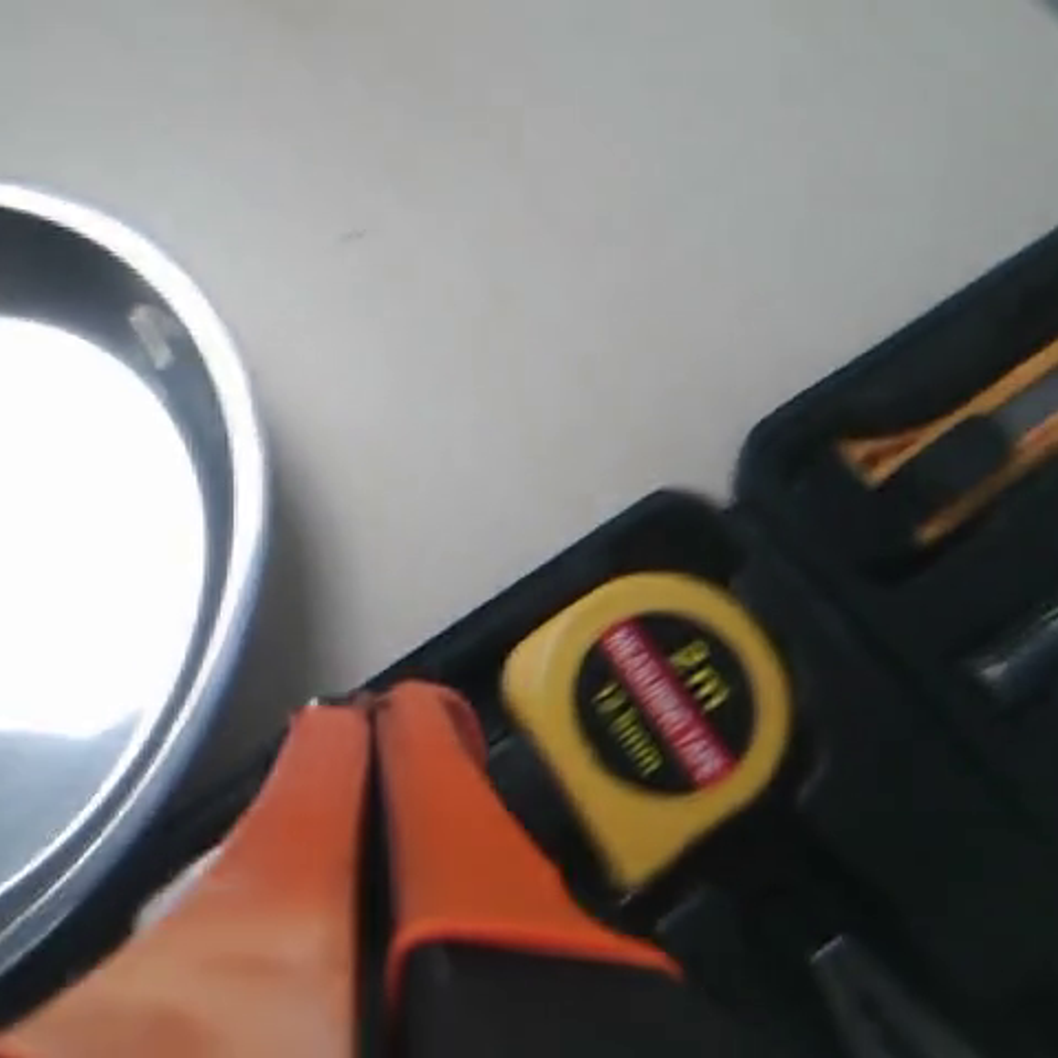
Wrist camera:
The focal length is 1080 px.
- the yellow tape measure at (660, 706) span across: 0.058 m
